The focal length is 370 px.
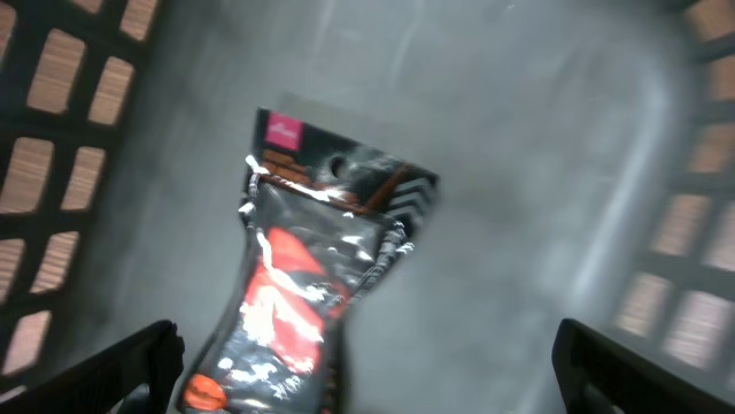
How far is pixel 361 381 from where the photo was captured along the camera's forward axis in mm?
184

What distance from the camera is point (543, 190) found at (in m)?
0.176

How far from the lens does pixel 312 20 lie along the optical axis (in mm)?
168

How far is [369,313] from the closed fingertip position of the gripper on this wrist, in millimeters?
87

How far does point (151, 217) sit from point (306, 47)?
4.18 inches

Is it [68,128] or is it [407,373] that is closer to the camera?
[68,128]

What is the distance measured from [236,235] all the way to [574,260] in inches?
6.38

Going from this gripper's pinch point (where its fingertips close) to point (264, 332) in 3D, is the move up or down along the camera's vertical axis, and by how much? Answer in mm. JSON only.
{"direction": "down", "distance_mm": 22}

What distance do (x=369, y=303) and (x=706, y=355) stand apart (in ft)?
0.418

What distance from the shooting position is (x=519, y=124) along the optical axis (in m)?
0.174

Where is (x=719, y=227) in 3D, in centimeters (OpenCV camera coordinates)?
(13.1, 0.7, 13.8)

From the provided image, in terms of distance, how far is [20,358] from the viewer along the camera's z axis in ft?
0.502

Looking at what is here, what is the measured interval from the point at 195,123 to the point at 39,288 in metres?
0.091

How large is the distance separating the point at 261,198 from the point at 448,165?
0.087 metres

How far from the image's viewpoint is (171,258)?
0.574 ft

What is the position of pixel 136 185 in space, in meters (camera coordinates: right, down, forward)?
(-0.106, -0.010, 0.169)

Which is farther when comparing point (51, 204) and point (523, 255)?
point (523, 255)

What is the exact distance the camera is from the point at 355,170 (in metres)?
0.159

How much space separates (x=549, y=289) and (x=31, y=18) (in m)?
0.221

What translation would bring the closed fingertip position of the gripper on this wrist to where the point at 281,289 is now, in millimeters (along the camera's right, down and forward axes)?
(-37, 2, 70)

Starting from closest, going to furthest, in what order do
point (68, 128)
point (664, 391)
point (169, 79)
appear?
point (664, 391) → point (68, 128) → point (169, 79)

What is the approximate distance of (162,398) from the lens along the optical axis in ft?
0.286

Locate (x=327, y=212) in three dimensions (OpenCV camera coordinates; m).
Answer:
(-0.018, 0.002, 0.165)

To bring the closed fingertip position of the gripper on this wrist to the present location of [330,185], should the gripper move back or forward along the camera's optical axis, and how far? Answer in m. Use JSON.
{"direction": "forward", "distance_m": 0.067}

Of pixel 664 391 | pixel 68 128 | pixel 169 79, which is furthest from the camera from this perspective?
pixel 169 79

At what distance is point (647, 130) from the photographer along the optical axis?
0.171m
